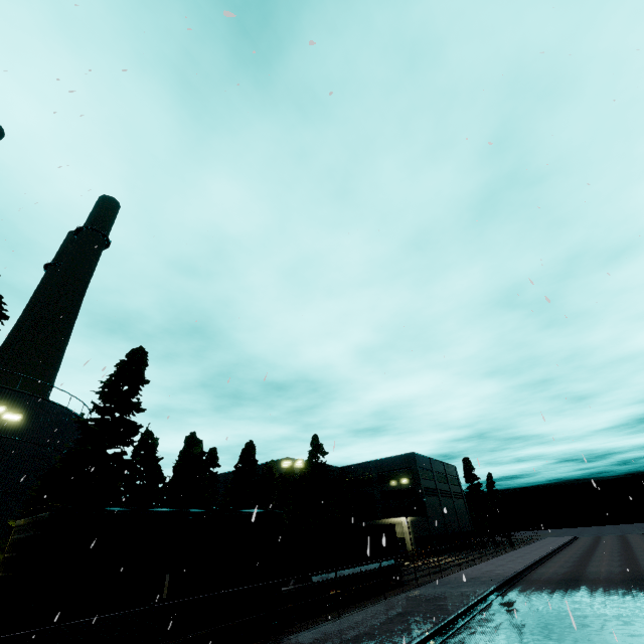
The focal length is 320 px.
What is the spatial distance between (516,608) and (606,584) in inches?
369

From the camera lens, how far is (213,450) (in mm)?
55875

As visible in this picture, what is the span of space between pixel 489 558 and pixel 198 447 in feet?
130

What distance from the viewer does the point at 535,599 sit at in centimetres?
1861

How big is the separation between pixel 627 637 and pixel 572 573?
19.2m

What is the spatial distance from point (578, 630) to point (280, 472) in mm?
46420

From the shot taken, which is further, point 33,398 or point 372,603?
point 33,398

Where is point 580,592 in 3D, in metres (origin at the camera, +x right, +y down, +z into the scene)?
(15.56, 16.28, 19.41)

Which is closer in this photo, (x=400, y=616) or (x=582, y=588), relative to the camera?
(x=400, y=616)

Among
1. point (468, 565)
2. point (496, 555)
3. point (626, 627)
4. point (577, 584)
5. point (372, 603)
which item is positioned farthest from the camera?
point (496, 555)

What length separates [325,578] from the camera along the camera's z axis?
19.1 m

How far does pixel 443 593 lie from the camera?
68.8 feet

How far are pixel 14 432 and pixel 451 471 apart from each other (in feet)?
245

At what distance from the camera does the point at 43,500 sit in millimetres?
19125

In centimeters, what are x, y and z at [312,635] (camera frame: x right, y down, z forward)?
(-42, 1383, 1420)

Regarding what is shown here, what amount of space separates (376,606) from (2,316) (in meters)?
28.3

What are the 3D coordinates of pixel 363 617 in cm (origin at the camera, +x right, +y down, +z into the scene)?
(215, 1521, 1658)

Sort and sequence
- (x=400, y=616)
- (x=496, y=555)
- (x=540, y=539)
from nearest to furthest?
(x=400, y=616) < (x=496, y=555) < (x=540, y=539)

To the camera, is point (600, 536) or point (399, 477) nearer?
point (399, 477)

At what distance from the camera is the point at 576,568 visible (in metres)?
28.5

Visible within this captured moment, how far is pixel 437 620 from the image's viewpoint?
1491 cm

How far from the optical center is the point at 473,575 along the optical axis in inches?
1080

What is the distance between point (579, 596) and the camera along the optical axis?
1845 cm
